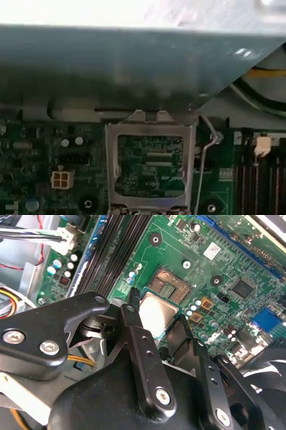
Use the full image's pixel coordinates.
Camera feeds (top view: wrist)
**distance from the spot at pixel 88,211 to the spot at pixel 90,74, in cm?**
12 cm

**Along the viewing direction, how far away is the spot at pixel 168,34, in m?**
0.06 m

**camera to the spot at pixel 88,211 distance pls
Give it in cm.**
19 cm

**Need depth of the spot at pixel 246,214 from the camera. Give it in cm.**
19 cm

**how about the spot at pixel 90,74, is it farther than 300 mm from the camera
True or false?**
false

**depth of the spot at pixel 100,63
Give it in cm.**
9 cm

